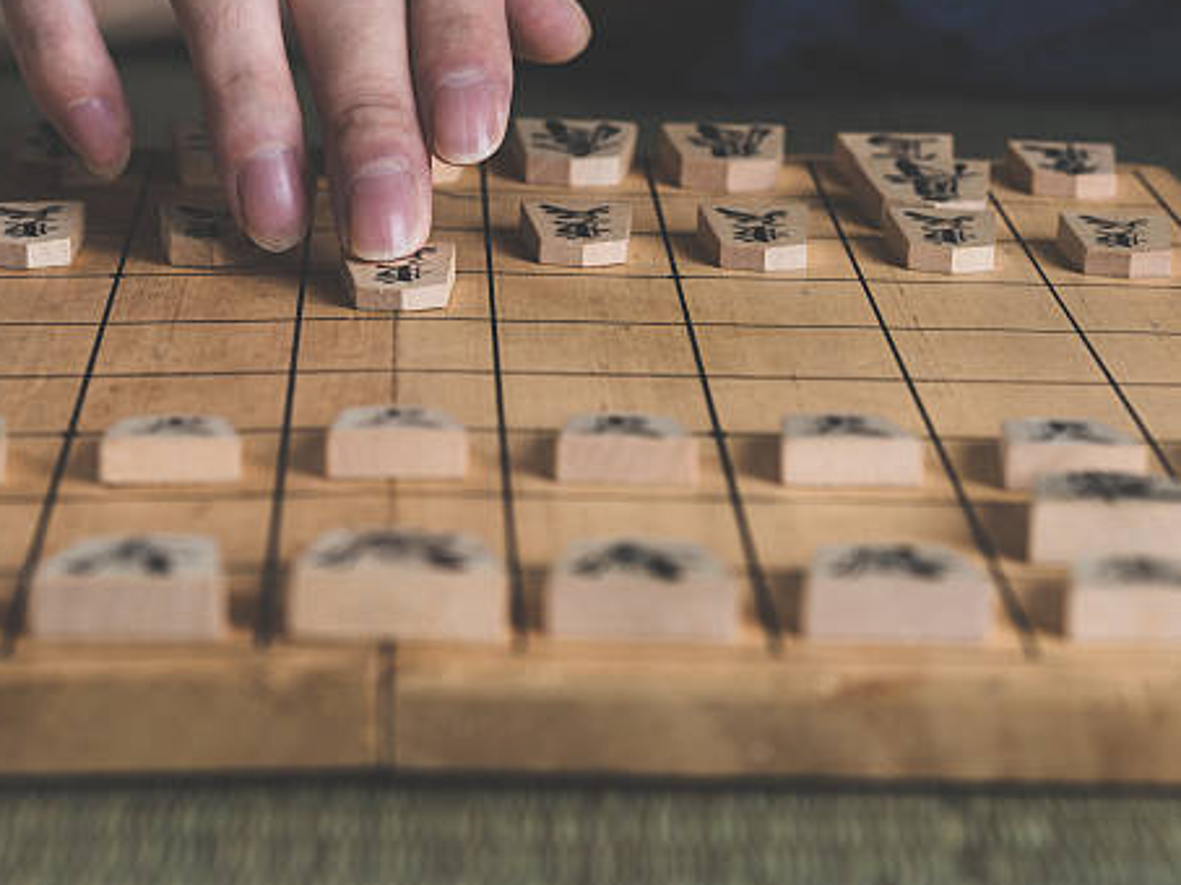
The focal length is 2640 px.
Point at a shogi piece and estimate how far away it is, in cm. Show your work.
Pixel: (399, 589)
Edges: (290, 584), (505, 592)
Span in pixels = √((505 − 290)² + (592 − 584)²) = 215 px
Actual span ≈ 2.8 cm
Distance from the camera = focal length × actual span ÷ span in pixels = 2640 × 2.8 ÷ 215 = 34.4 cm
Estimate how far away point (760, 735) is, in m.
0.337
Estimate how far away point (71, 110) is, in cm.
44.3
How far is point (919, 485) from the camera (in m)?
0.375
